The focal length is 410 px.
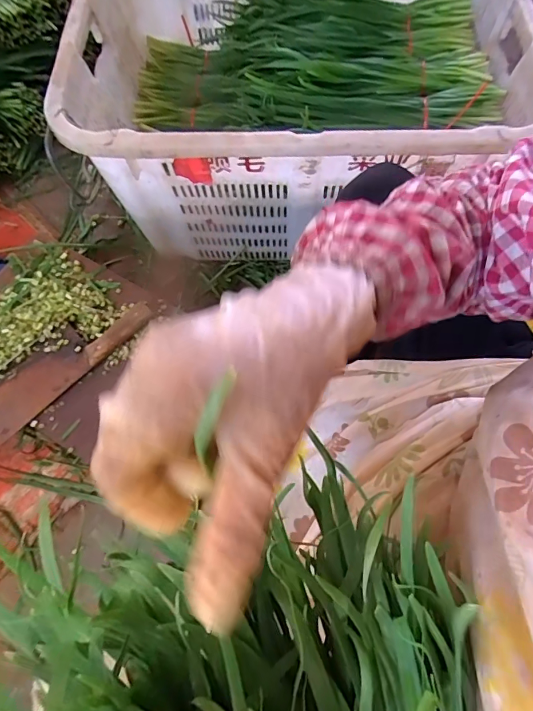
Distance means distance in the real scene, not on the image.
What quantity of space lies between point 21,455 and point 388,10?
985mm

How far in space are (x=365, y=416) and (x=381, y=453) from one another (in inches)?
2.25

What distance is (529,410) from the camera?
226mm

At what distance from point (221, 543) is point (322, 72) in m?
0.689

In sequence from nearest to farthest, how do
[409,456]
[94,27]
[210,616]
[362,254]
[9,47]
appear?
[210,616] → [362,254] → [409,456] → [94,27] → [9,47]

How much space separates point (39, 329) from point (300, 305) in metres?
0.619

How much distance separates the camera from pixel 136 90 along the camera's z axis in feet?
2.405

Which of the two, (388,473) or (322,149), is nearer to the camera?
(388,473)

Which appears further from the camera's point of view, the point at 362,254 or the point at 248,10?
the point at 248,10

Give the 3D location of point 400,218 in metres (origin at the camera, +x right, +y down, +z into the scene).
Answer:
(0.074, -0.075, 0.219)

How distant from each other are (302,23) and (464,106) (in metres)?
0.303

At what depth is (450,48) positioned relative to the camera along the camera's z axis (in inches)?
24.51

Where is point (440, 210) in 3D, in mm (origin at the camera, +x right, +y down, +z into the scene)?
(101, -85, 231)

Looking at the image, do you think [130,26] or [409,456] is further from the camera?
[130,26]

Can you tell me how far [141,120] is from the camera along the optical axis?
0.717 meters

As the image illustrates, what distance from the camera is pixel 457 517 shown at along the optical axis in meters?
0.270

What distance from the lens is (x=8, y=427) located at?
2.087 ft

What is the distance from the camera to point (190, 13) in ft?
2.402

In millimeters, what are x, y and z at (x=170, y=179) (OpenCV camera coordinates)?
(-138, -256, 592)

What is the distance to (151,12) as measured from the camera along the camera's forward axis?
0.741 meters

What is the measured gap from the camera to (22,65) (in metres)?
0.819

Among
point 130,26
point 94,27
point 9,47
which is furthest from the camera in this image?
point 9,47

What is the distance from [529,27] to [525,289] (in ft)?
2.092
